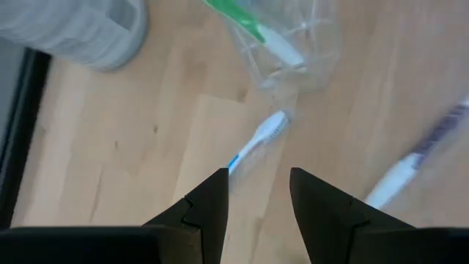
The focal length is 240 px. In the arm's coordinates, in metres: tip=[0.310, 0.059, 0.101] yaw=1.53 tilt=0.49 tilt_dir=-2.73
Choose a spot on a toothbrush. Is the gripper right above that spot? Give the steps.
Toothbrush: pixel (401, 173)
Spot straight below the gripper: (275, 165)
Error right in the image ≈ 0.103 m
Error up in the image ≈ -0.006 m
Image right, in the arm's axes = (cos(yaw), sin(yaw)) = (cos(1.53), sin(1.53)) = (0.041, 0.999)
Image up, in the arm's axes = (-sin(yaw), cos(yaw)) = (-0.999, 0.041)
Move = error right * image right + error up * image up = 0.103 * (0.041, 0.999) + (-0.006) * (-0.999, 0.041) = (0.010, 0.103) m
New position = tip + move = (0.310, 0.059) + (0.010, 0.103) = (0.320, 0.162) m
Distance to move = sqrt(0.010^2 + 0.103^2) = 0.103 m
Lined up (within 0.02 m)? 0.103 >= 0.02, so no
